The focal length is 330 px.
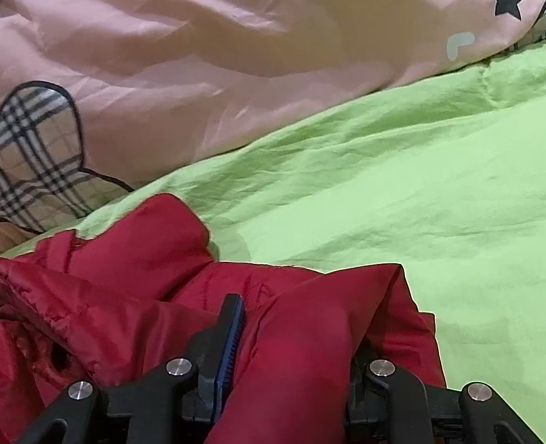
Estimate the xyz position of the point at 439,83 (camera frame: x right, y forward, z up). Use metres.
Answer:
(0.143, 0.241, 0.118)

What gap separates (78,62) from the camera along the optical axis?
0.722 feet

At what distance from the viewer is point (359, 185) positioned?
23.1 centimetres

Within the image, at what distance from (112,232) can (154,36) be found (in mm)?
155

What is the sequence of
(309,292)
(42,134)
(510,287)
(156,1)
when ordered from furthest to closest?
(42,134) > (156,1) > (510,287) > (309,292)

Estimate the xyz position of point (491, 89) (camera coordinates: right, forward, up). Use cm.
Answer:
(19.5, 23.3, 11.8)

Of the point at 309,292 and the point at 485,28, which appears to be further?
the point at 485,28

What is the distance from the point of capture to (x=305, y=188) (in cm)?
24.7

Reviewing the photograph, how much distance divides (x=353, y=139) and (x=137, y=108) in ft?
0.584

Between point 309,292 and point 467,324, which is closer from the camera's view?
point 309,292

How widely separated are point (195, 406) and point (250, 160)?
21.6 cm

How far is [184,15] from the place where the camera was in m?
0.216

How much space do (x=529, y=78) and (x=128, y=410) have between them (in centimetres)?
36.6

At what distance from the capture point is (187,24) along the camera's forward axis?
22.0 centimetres

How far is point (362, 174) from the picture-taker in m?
0.236

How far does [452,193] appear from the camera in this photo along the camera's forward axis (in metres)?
0.197

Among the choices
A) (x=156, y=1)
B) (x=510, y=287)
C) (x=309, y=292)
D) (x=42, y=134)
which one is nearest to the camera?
(x=309, y=292)

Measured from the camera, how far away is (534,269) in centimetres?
14.3

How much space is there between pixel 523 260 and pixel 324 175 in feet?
0.503

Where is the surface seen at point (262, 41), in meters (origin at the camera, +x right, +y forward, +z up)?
(-0.009, 0.232, 0.141)

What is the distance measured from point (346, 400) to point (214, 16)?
0.258 meters

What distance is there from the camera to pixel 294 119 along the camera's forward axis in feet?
0.879

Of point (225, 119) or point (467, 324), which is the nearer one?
point (467, 324)
